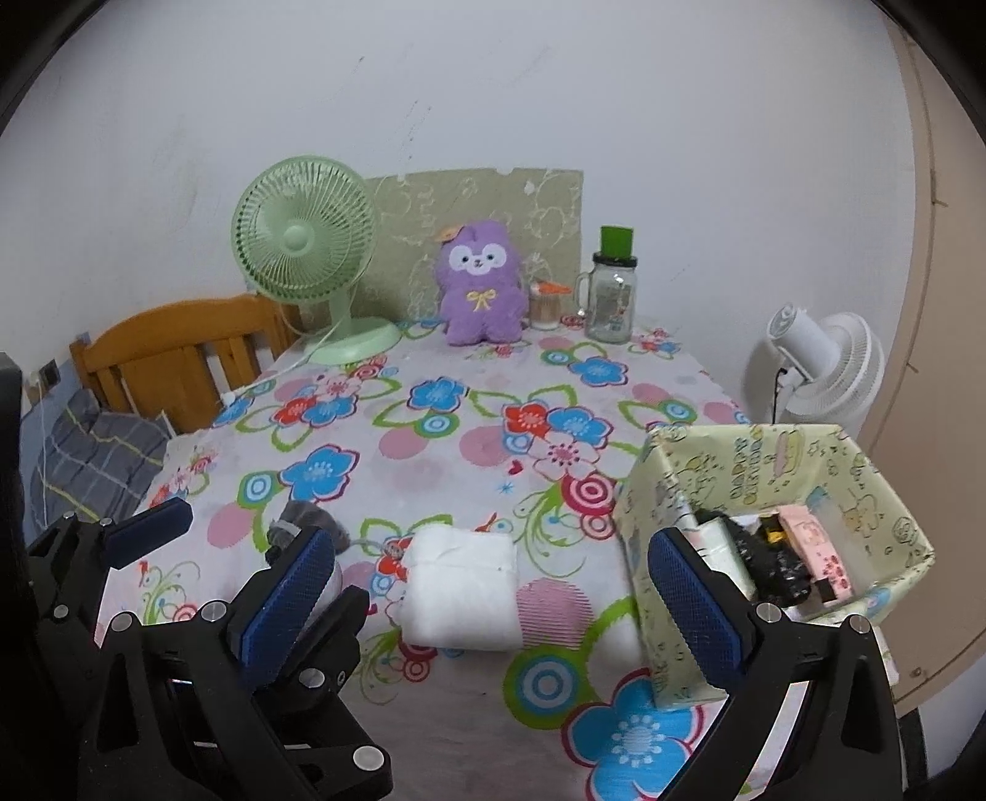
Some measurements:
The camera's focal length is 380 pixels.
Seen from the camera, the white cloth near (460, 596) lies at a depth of 21.2 cm.
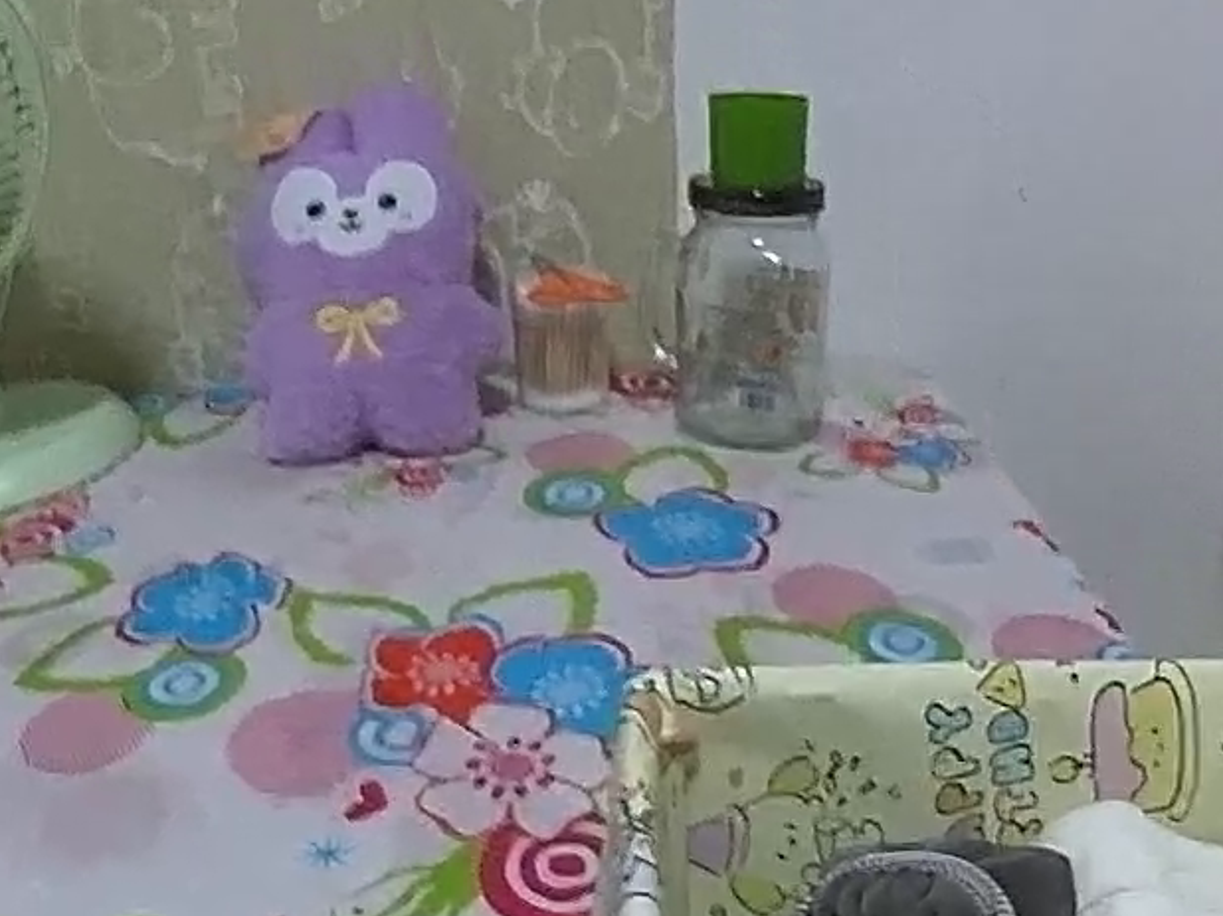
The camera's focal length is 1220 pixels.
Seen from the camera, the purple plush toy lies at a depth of 61.5 cm.
